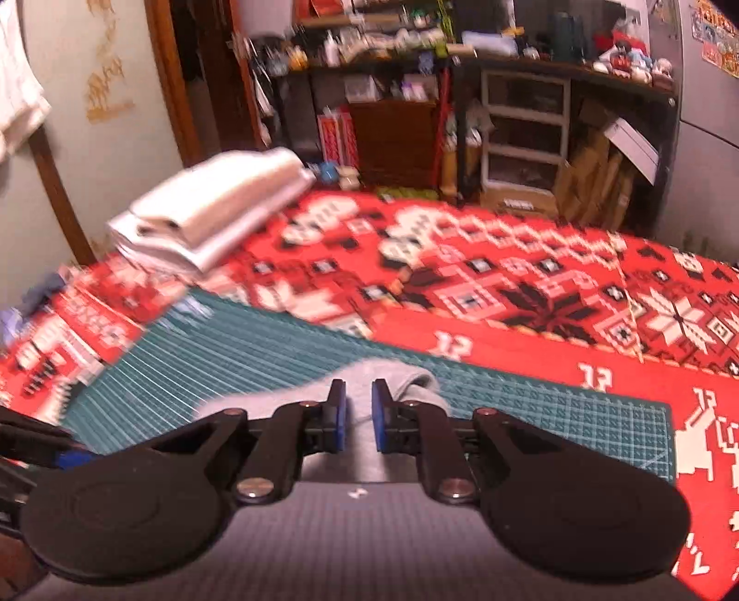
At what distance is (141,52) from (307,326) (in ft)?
6.437

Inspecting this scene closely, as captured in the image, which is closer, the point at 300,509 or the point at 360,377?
the point at 300,509

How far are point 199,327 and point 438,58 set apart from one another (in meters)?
1.743

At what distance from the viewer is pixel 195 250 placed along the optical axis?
37.9 cm

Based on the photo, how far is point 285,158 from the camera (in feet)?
1.585

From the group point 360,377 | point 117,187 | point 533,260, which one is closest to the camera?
point 360,377

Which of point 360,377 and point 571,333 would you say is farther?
point 571,333

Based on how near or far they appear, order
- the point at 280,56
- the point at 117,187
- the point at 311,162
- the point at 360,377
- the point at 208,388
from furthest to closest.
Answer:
the point at 311,162 → the point at 280,56 → the point at 117,187 → the point at 208,388 → the point at 360,377

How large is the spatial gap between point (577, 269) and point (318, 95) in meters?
2.396

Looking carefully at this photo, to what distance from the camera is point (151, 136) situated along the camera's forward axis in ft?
4.779

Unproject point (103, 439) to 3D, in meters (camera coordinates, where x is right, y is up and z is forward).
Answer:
(-0.214, -0.114, 0.214)

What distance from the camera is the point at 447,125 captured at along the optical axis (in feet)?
5.062

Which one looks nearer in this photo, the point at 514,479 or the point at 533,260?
the point at 514,479

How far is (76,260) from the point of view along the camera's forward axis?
4.110ft

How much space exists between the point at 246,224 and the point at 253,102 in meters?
1.986

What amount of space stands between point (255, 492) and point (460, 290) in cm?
29.2

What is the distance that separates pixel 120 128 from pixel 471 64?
174.4cm

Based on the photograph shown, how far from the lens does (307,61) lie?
5.930 ft

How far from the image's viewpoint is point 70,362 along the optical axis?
292mm

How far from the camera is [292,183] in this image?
50.7cm

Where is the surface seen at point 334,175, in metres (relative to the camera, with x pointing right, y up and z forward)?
(-0.151, 0.847, 2.137)

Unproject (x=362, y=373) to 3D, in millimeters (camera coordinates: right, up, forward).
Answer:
(3, -37, 181)

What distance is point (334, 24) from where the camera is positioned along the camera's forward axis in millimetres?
1619
